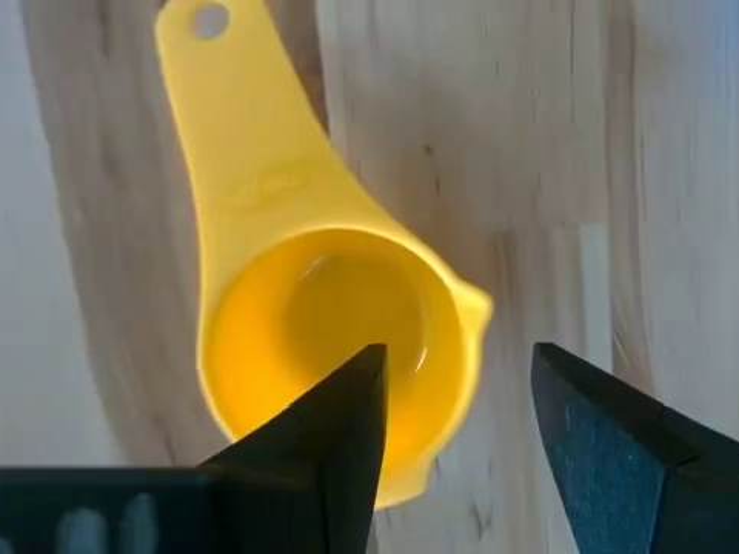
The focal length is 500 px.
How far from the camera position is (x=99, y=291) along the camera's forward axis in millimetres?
172

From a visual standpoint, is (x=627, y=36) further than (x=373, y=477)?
Yes

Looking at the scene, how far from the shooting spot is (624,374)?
165 mm

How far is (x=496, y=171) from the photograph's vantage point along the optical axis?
0.158m

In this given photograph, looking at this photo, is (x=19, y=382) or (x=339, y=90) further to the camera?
(x=19, y=382)

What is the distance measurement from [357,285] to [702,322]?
0.392ft

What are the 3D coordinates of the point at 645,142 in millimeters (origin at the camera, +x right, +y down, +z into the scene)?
(90, -44, 154)

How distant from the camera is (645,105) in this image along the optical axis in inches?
5.98

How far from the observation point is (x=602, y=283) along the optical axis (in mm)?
161

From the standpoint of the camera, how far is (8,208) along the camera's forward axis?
0.557 ft

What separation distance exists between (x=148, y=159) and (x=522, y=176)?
0.391ft

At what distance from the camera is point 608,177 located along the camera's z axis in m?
0.156

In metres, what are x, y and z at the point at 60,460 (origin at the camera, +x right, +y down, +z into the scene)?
(-0.106, 0.064, 0.182)

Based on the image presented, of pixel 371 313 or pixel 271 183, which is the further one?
pixel 371 313

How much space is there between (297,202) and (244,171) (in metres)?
0.015

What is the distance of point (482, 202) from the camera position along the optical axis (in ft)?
0.524

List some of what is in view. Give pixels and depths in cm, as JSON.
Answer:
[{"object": "yellow cup", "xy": [328, 347], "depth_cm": 16.8}]

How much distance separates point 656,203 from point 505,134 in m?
0.056
